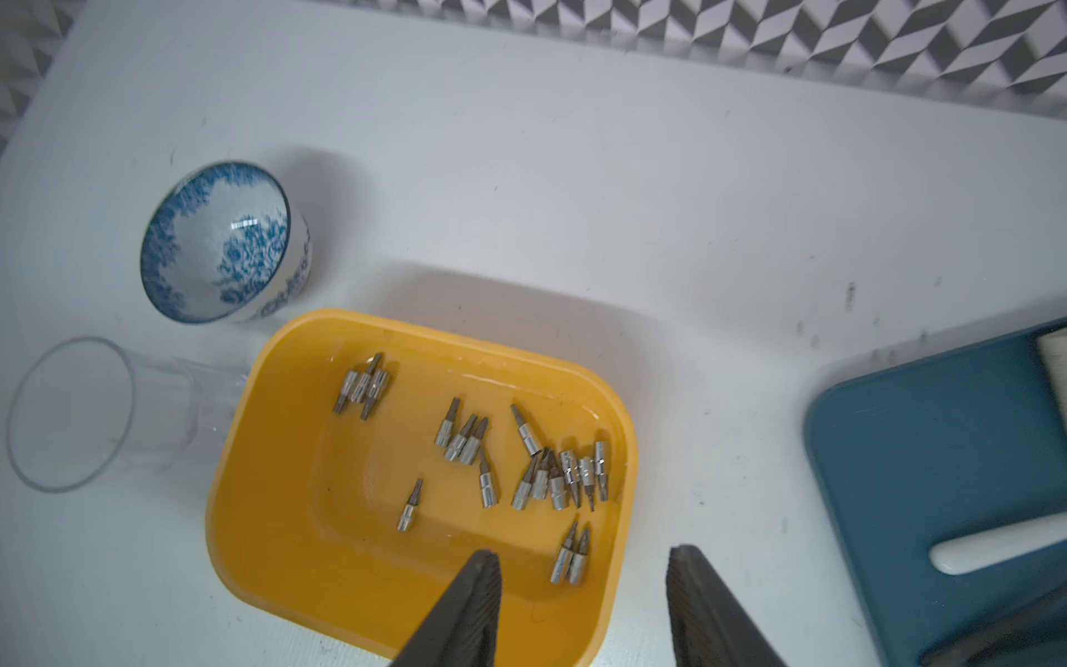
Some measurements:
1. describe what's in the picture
A dark two-fingered gripper is over a white table with a yellow bin of small metal bits, a blue-and-white bowl, a clear cup and a blue tray holding a few items.
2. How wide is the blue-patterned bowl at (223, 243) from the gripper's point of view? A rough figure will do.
Maybe 0.12 meters.
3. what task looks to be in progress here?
Picking small bits from a bin
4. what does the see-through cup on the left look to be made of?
It looks like clear glass or plastic.
